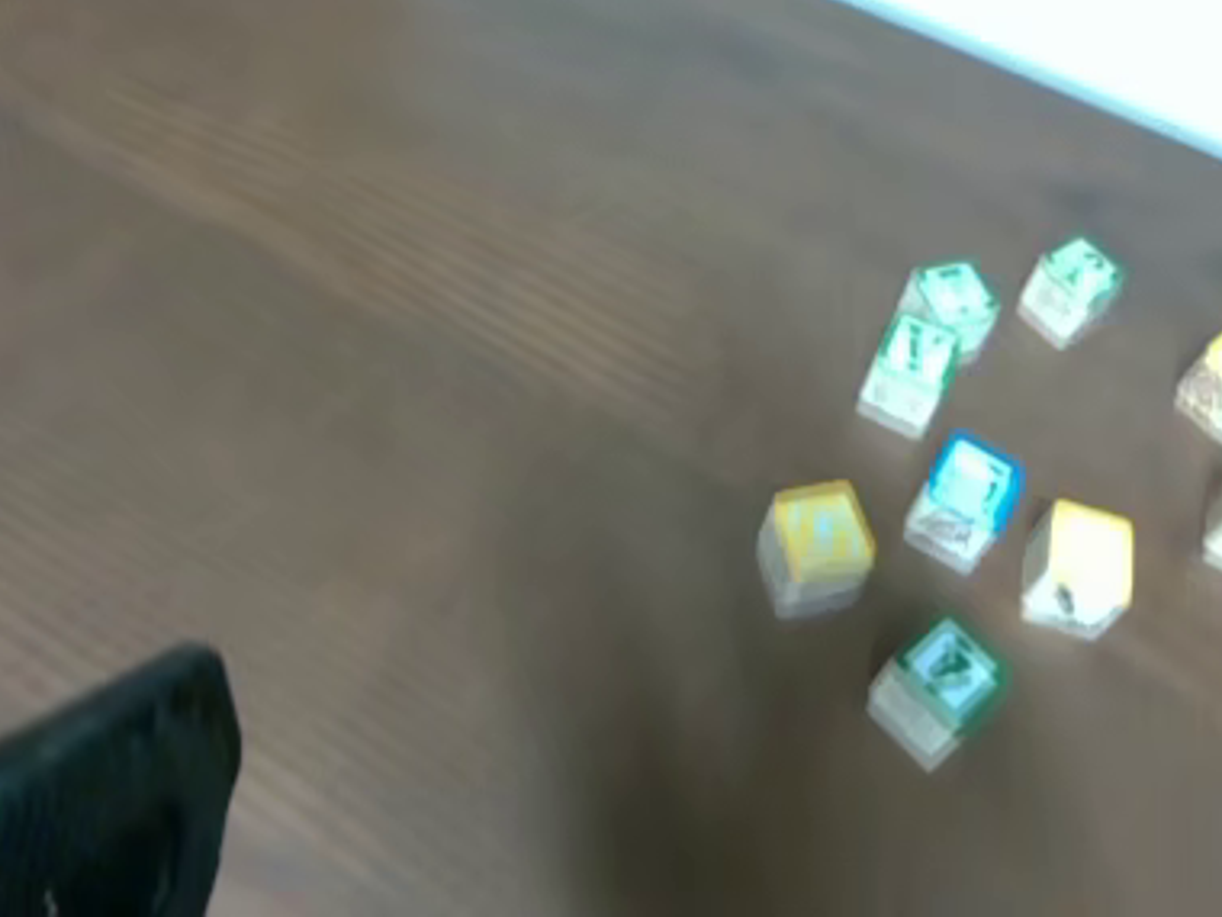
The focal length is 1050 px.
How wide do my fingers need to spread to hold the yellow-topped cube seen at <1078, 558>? Approx. 1.4in.
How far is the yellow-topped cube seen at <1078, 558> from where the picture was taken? Approx. 14.6in.
